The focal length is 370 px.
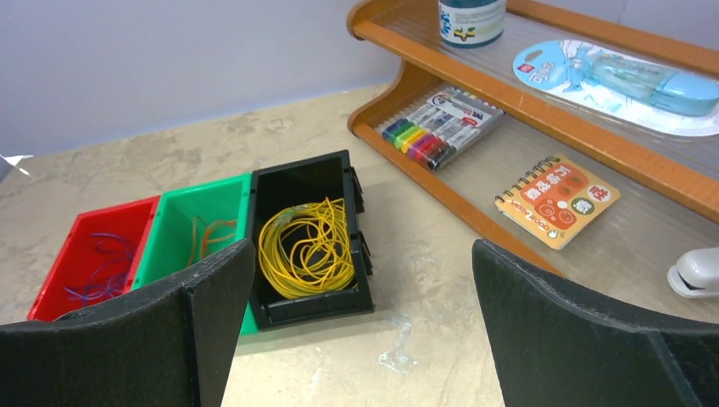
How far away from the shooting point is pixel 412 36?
40.4 cm

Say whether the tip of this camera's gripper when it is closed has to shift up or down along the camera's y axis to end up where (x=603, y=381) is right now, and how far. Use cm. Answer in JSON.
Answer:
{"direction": "down", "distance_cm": 1.7}

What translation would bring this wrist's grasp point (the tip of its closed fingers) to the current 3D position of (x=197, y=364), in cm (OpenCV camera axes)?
(-4.4, 2.7, -5.1)

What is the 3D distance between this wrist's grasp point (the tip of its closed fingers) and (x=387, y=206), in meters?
0.323

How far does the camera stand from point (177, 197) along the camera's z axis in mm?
450

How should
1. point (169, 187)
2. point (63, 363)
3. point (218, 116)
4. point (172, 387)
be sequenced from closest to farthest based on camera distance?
point (63, 363), point (172, 387), point (169, 187), point (218, 116)

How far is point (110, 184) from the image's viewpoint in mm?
630

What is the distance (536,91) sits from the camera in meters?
0.310

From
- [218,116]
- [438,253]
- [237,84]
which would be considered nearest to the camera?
[438,253]

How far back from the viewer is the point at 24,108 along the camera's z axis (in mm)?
675

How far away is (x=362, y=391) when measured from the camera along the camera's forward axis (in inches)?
13.62

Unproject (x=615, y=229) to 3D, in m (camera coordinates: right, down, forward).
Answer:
(0.251, 0.020, 0.367)

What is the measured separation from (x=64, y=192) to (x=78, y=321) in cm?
75.1

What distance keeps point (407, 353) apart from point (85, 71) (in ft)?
2.267

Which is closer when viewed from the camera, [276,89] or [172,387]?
[172,387]

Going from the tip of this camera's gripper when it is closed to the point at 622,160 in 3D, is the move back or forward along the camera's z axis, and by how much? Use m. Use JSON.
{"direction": "forward", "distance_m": 0.099}

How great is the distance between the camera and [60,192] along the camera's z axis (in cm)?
64.6

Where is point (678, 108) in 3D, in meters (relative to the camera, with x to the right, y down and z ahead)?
(0.219, -0.071, 0.255)

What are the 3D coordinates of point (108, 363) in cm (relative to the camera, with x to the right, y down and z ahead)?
(-4.6, 2.8, 6.5)

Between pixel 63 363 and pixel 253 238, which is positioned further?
pixel 253 238

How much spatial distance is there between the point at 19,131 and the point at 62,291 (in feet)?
1.681

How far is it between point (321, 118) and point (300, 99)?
0.078 metres

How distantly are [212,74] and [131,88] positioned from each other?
15.5 cm

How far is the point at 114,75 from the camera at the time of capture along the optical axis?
0.625m

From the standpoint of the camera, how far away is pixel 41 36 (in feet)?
1.876

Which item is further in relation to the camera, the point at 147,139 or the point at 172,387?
the point at 147,139

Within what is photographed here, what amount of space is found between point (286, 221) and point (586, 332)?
14.93 inches
